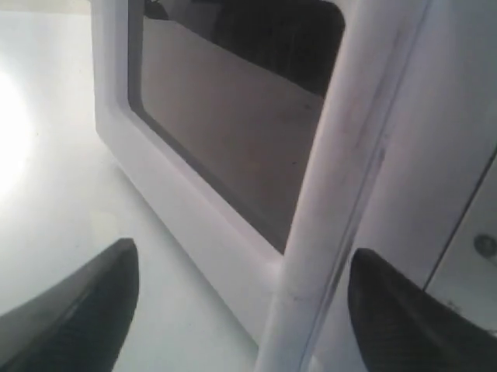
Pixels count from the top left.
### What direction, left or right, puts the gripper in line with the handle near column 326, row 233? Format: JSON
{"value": "right"}

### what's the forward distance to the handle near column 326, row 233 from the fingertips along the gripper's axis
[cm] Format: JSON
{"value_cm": 1.5}

